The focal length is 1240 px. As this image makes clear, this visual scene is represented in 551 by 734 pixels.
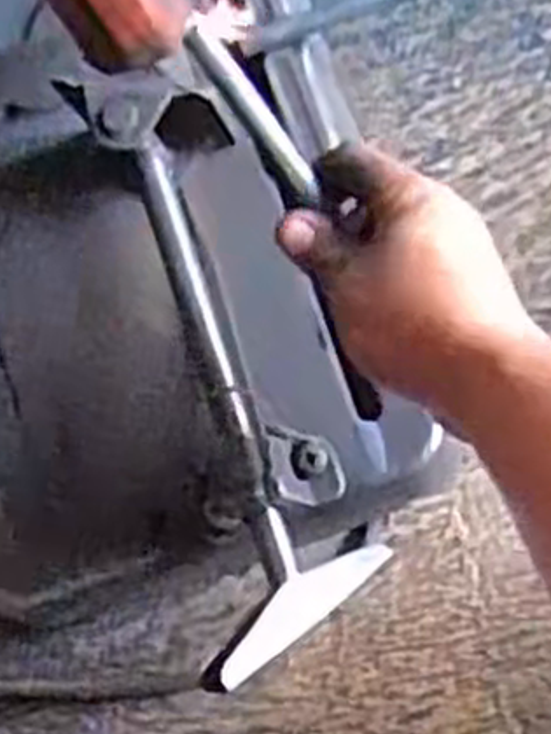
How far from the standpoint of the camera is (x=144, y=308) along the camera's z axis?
638 millimetres

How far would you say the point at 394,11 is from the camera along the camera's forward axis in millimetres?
712

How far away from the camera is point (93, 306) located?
0.649 metres

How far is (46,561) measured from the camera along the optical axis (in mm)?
622

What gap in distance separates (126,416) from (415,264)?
241mm

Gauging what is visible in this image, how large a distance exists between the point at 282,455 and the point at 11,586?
0.153m

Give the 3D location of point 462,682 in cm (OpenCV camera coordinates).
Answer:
(9.9, 16.7, 64.0)

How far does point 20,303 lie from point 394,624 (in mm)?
258

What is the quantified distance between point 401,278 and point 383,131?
281mm

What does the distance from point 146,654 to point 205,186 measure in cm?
25.4

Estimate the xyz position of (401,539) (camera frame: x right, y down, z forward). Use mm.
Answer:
(68, 93, 658)

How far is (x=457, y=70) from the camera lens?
70.2cm

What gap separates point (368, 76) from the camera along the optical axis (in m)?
0.708

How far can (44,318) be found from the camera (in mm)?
655

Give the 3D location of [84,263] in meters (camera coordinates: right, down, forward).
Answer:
(-0.097, -0.052, 0.652)

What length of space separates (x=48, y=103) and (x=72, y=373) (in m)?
0.136

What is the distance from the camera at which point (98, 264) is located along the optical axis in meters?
0.650

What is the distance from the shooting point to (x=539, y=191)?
2.231 ft

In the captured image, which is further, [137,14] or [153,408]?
[153,408]
